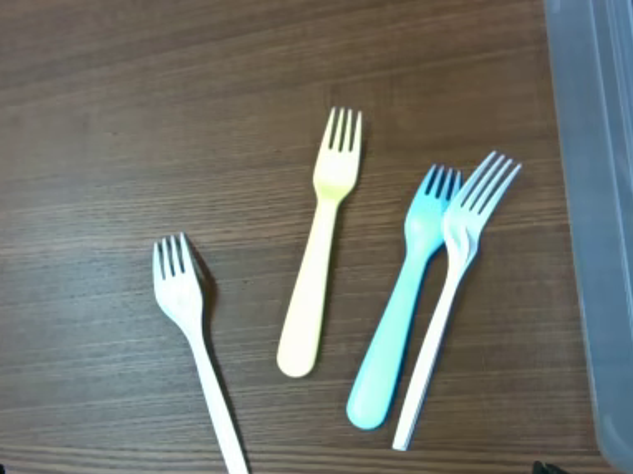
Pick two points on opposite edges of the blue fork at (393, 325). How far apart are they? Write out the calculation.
Actual span ≈ 15.9 cm
Endpoints: (361, 428), (445, 167)
Span in the image = √((445 - 361)² + (428 - 167)²) = 274 px
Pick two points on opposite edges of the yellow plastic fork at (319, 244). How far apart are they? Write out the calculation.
Actual span ≈ 16.5 cm
Endpoints: (290, 374), (350, 109)
Span in the image = √((350 - 290)² + (374 - 109)²) = 272 px
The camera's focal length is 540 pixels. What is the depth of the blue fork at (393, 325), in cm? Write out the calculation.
Depth = focal length × actual span / span in the image = 540 × 15.9 / 274 = 31.3 cm
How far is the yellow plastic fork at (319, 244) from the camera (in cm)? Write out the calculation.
Depth = focal length × actual span / span in the image = 540 × 16.5 / 272 = 32.8 cm
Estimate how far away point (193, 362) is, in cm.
32.9
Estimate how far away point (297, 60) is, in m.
0.344
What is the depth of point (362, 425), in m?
0.301
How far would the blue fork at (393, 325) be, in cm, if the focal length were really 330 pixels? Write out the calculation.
Depth = focal length × actual span / span in the image = 330 × 15.9 / 274 = 19.1 cm
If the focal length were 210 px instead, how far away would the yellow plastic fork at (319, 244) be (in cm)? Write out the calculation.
Depth = focal length × actual span / span in the image = 210 × 16.5 / 272 = 12.7 cm
